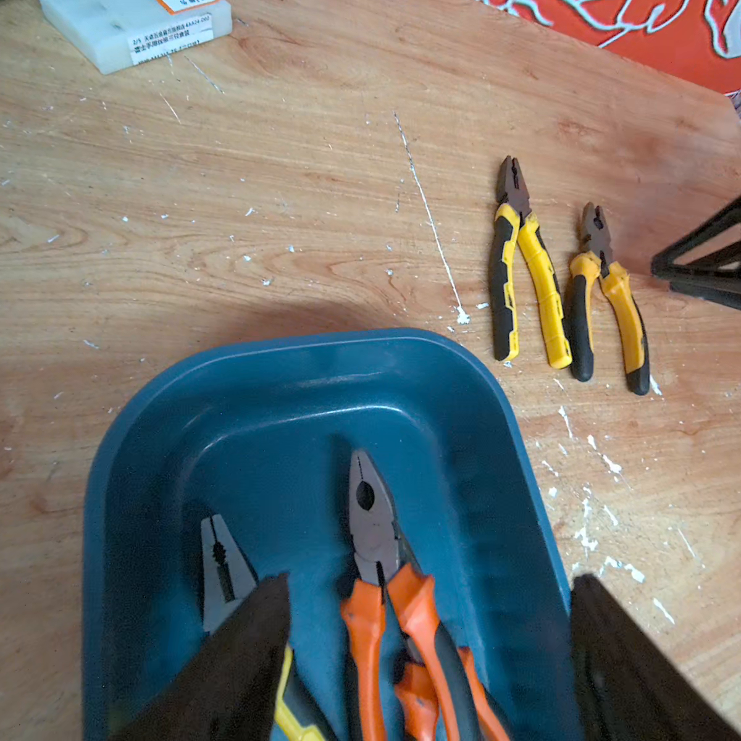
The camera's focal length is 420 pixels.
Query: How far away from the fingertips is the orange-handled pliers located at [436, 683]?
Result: about 112 millimetres
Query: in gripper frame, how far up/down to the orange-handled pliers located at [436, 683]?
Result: down 105 millimetres
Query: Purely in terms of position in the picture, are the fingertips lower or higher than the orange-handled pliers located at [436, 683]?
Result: higher
